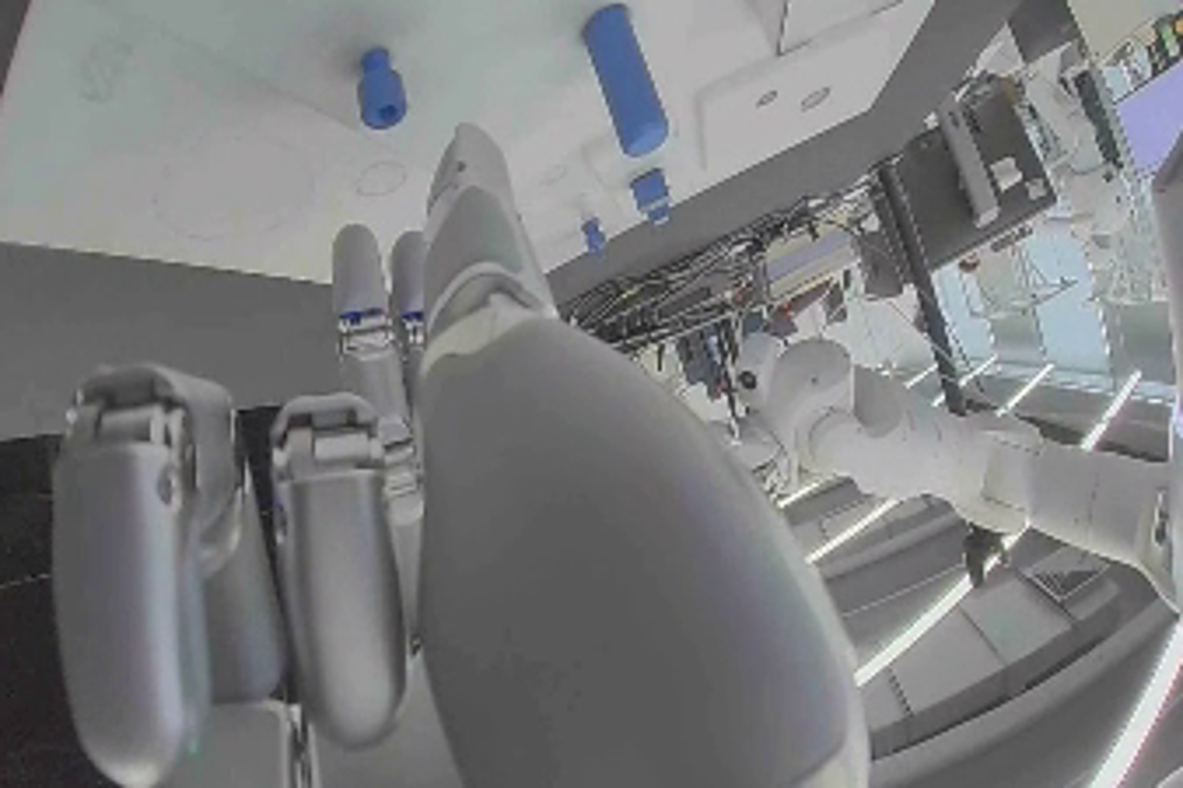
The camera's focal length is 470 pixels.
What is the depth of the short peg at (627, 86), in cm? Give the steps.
Actual span ≈ 4.4 cm
Opposite edges: (599, 7), (651, 153)
Span in pixels = √((651 − 599)² + (153 − 7)²) = 155 px
Distance = focal length × actual span / span in pixels = 470 × 4.4 / 155 = 13.3 cm
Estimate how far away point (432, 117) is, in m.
0.164
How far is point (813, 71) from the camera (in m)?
0.232
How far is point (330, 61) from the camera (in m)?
0.117
